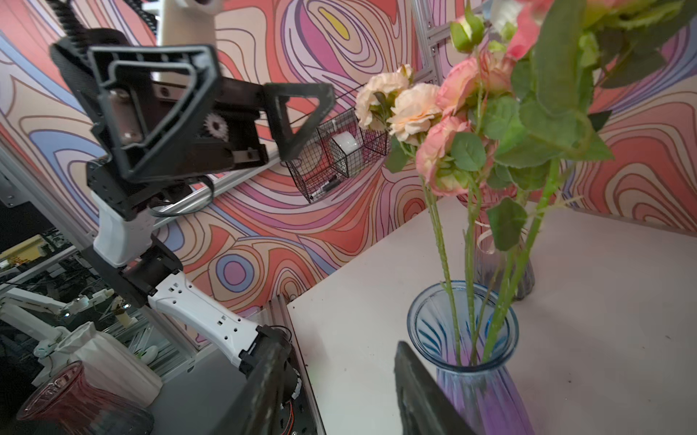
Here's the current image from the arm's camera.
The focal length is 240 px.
In the camera view, is neither 'the gripper is left of the leaf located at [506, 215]' nor 'the leaf is right of the gripper' false?
(A) yes (B) no
A
Which side border of the image, right or left, has more space between it and the leaf?
(A) right (B) left
B
